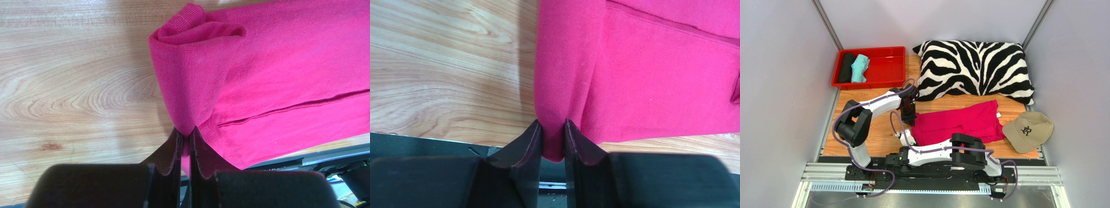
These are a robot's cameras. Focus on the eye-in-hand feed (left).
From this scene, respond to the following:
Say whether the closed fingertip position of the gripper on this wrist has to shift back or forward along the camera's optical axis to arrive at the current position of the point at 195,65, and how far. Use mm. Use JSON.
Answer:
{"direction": "back", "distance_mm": 34}

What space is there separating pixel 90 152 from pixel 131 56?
0.122 metres

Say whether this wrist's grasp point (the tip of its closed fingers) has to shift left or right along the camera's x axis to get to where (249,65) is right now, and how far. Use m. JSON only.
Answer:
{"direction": "right", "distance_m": 0.048}

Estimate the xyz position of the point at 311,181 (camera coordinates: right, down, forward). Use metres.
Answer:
(0.021, 0.013, 0.032)

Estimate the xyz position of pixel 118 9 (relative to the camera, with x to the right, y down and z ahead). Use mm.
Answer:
(-38, -53, 102)

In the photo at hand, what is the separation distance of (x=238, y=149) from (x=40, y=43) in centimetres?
21.5

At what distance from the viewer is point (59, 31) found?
0.341 feet

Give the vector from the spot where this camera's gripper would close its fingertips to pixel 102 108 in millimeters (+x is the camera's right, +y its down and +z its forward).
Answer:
(-69, -17, 3)

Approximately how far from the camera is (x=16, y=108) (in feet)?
0.442

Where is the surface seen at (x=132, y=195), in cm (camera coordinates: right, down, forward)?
(-0.9, 1.5, 3.0)

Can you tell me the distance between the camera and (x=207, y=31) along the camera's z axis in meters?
0.111

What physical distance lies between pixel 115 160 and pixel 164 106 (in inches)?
3.86

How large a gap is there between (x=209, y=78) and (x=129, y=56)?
5.5cm

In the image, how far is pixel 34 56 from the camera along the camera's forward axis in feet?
0.365

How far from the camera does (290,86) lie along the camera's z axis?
0.568 feet

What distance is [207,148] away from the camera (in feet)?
0.319

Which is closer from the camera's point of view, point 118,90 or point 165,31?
point 165,31

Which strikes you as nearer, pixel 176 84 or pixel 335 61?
pixel 176 84

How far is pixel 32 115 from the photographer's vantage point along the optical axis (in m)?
0.143

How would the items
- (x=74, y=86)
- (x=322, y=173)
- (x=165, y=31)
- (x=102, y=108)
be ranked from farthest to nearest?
(x=322, y=173) > (x=102, y=108) > (x=74, y=86) > (x=165, y=31)

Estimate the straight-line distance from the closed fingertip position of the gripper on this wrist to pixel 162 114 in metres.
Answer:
0.034

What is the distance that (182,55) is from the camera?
10.7cm

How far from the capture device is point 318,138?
0.865 feet

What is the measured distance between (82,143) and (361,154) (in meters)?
0.494

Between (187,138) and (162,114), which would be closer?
(187,138)

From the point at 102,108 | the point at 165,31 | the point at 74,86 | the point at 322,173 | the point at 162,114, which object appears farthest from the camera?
the point at 322,173

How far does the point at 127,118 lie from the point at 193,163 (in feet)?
0.343
